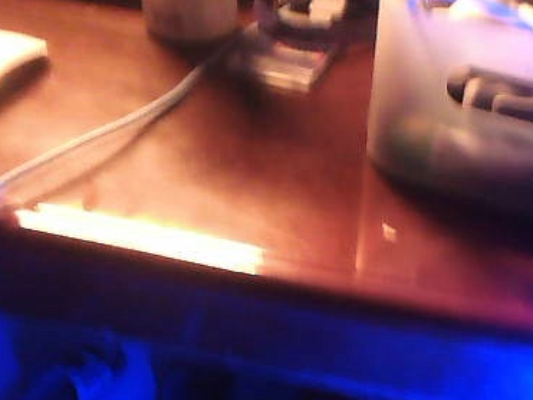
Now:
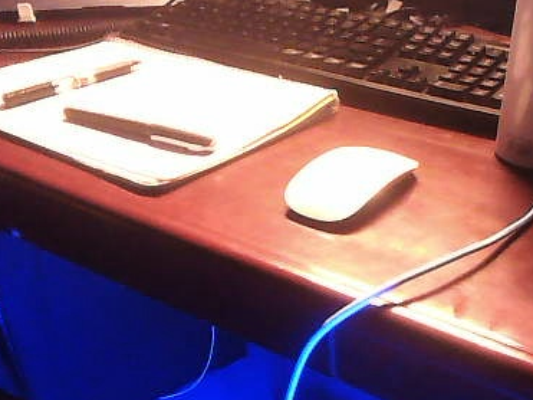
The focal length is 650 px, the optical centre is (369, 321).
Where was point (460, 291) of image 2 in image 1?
[94, 182]
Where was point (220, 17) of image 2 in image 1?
out of view
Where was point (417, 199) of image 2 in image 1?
[47, 85]
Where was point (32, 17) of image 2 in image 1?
out of view
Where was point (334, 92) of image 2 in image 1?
out of view
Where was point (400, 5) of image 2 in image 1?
out of view
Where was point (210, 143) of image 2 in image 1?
out of view
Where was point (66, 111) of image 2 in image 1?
out of view
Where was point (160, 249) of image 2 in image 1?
out of view
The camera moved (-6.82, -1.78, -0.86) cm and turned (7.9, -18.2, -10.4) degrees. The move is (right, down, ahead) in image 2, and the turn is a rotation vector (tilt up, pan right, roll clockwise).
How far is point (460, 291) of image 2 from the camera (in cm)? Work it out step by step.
Match in image 1: (94, 182)
Lens distortion: small
With the camera's turn undone = (94, 182) rotated by (-7.9, 18.2, 10.4) degrees = (336, 255)
Shift in x = 336 - 460 = -124 px
Pixels from centre = 336 - 369 = -33 px
Depth = (focal length * move right - pixels from centre * move ahead) / shift = (650 * (-6.82) - (-33) * (-0.86)) / (-124) = (-4433 - 28.38) / (-124) = -4461.38 / (-124) = 36.0 cm
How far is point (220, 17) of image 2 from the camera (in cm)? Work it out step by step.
Match in image 1: out of view, so can't triangulate
Estimated depth ≈ 70.6 cm
